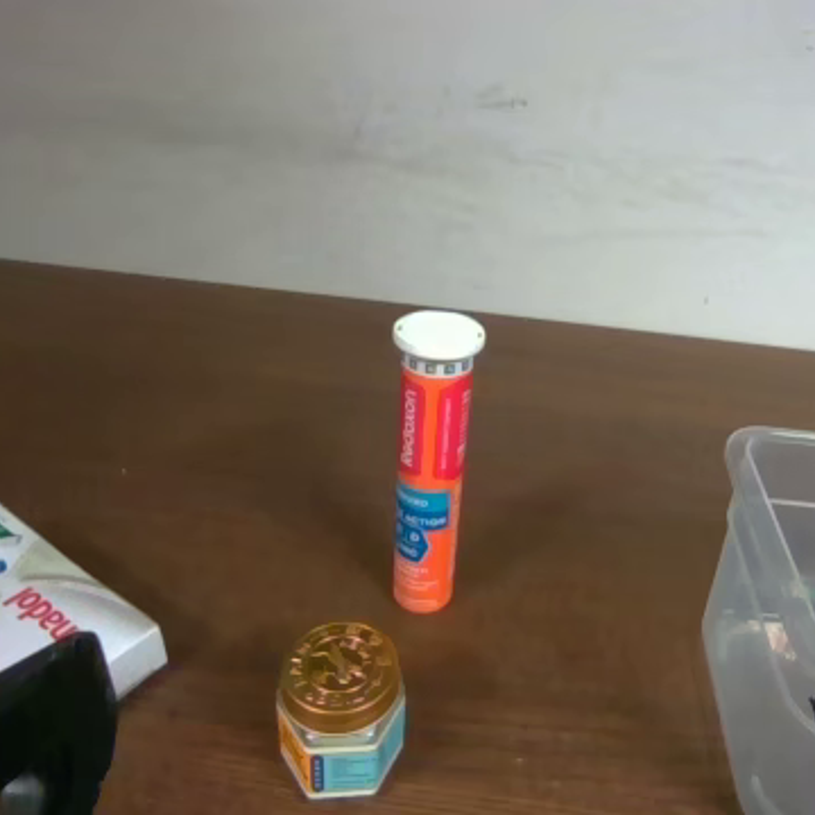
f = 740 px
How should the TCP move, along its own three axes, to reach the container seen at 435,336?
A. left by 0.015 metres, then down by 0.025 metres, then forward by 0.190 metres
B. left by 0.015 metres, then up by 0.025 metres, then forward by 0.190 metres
A
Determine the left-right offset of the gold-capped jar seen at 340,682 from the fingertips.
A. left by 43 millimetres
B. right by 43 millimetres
A
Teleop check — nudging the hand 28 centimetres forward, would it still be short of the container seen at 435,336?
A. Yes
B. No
B
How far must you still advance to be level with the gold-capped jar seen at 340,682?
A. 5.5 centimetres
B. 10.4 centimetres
B
